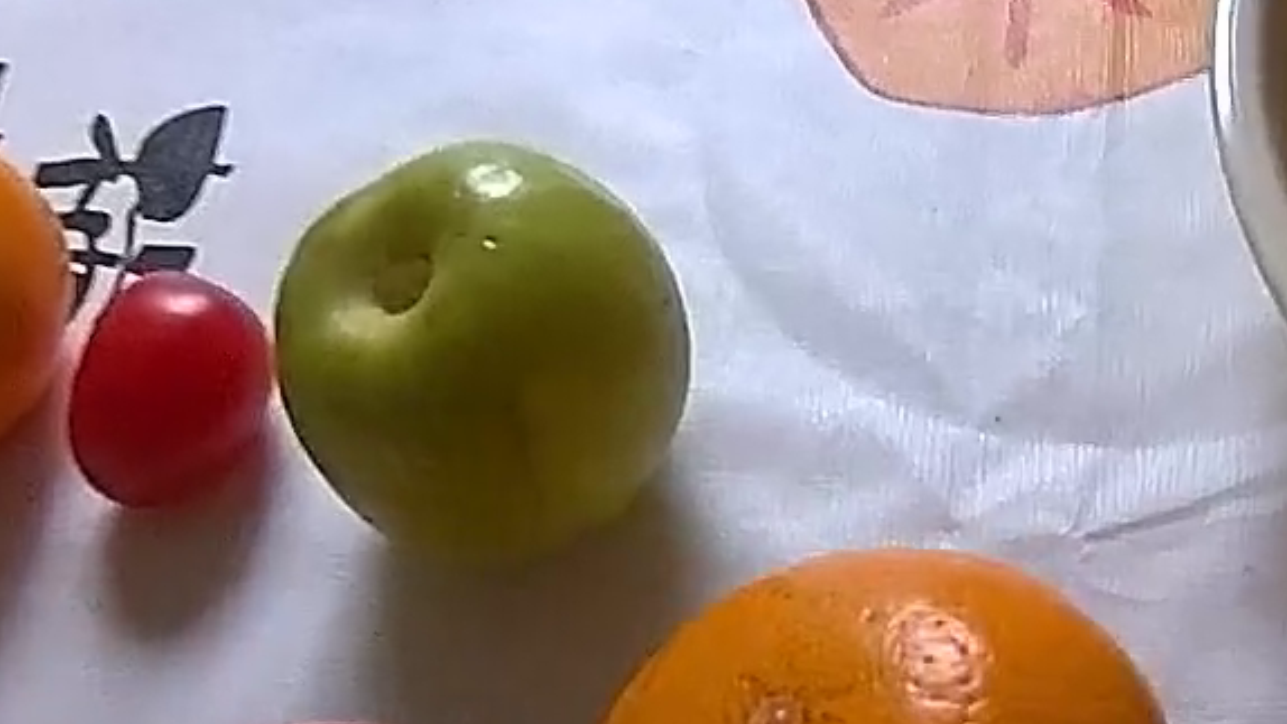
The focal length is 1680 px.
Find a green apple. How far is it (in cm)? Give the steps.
Location: (476, 328)
Edges: (392, 172), (575, 537)
Size in pixels = √((575 - 392)² + (537 - 172)²) = 408 px
True size ≈ 5.1 cm
Distance = focal length · true size / size in pixels = 1680 · 5.1 / 408 = 21.0 cm
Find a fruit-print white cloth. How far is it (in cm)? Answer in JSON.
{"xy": [1012, 337], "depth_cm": 23.4}
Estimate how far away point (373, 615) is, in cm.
22.3
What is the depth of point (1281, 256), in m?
0.192
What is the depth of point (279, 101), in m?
0.289
